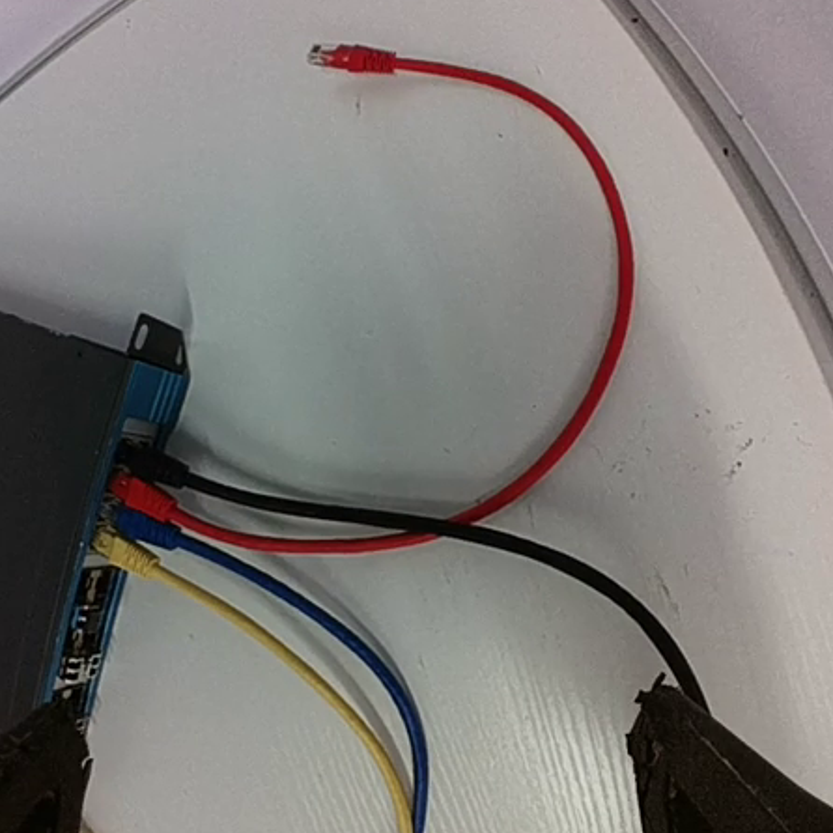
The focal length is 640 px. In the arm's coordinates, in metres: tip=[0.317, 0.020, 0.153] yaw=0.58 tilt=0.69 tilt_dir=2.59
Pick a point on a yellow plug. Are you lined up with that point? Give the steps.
Yellow plug: pixel (126, 555)
Where the gripper would land, going straight down: (492, 610)
Offset right in the image ≈ -0.154 m
Offset up in the image ≈ 0.022 m
Image right, in the arm's axes = (cos(yaw), sin(yaw)) = (cos(0.58), sin(0.58)) = (0.836, 0.548)
Image up, in the arm's axes = (-sin(yaw), cos(yaw)) = (-0.548, 0.836)
Move = offset right × image right + offset up × image up = -0.154 × (0.836, 0.548) + 0.022 × (-0.548, 0.836) = (-0.141, -0.066) m
New position = tip + move = (0.317, 0.020) + (-0.141, -0.066) = (0.176, -0.046) m
Distance to move = √((-0.141)² + (-0.066)²) = 0.156 m
Lined up (within 0.02 m)? 0.156 ≥ 0.02, so no
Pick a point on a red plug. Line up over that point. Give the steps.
Red plug: pixel (363, 60)
Where the gripper would land, going straight down: (492, 610)
Offset right in the image ≈ -0.043 m
Offset up in the image ≈ 0.254 m
Image right, in the arm's axes = (cos(yaw), sin(yaw)) = (cos(0.58), sin(0.58)) = (0.836, 0.548)
Image up, in the arm's axes = (-sin(yaw), cos(yaw)) = (-0.548, 0.836)
Move = offset right × image right + offset up × image up = -0.043 × (0.836, 0.548) + 0.254 × (-0.548, 0.836) = (-0.175, 0.189) m
New position = tip + move = (0.317, 0.020) + (-0.175, 0.189) = (0.142, 0.209) m
Distance to move = √((-0.175)² + 0.189²) = 0.258 m
Lined up already (within 0.02 m)? 0.258 ≥ 0.02, so no
